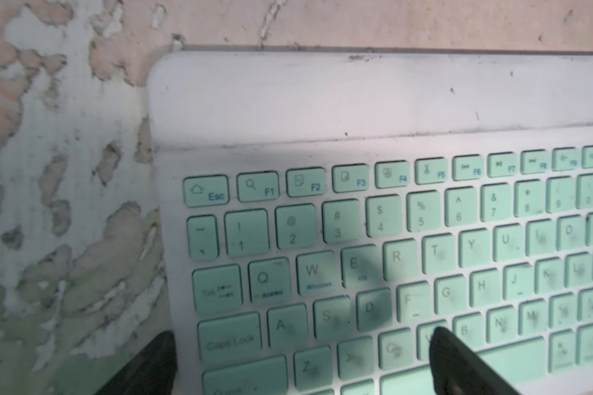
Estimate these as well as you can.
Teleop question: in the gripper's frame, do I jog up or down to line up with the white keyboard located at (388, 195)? To aim directly at the white keyboard located at (388, 195), the end effector must shift, in its own frame, up.
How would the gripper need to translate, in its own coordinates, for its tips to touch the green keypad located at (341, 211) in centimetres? It's 1.2 cm to the right, 3.1 cm up and 1.8 cm forward.
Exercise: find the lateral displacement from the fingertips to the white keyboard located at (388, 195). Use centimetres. Close to 2.9 cm to the right.
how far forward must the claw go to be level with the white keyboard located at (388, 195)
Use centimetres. 2.3 cm from the fingertips.
